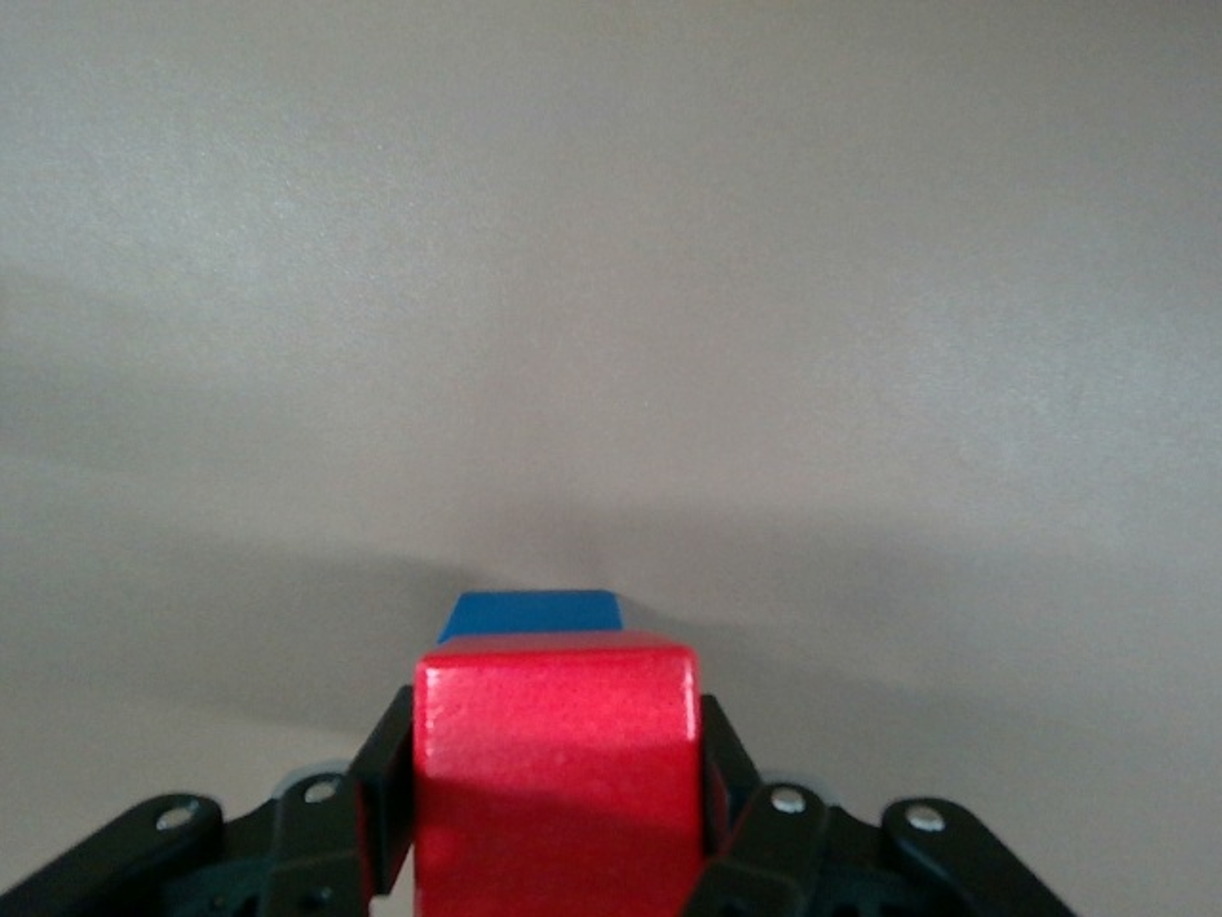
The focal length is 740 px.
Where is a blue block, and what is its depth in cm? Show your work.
Position in the image: (482, 612)
Opposite edges: (451, 618), (617, 605)
Size in pixels = √((617 − 451)² + (618 − 605)²) = 167 px
Actual size ≈ 4.8 cm
Depth = focal length × actual size / size in pixels = 740 × 4.8 / 167 = 21.3 cm
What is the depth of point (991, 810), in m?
0.255
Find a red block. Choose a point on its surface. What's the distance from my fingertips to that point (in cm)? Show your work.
Where the fingertips would meet: pixel (567, 730), depth ≈ 16.4 cm
Red block: pixel (558, 740), depth ≈ 13.2 cm
Ahead = object depth − fingertip depth = 13.2 − 16.4 = -3.2 cm
Right of the fingertips ≈ 0.1 cm
Down from the fingertips ≈ -1.0 cm
Straight-line distance = √(ahead² + right² + down²) = √((-3.2)² + 0.1² + (-1.0)²) = 3.4 cm
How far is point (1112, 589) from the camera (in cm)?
24.9
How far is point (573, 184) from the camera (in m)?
0.224
